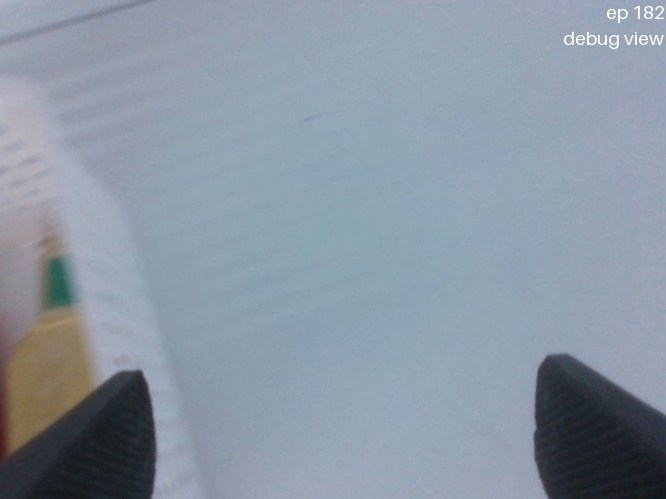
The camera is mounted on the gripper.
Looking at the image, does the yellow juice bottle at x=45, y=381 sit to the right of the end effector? nope
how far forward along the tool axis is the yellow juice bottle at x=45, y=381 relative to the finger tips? about 18.0 centimeters
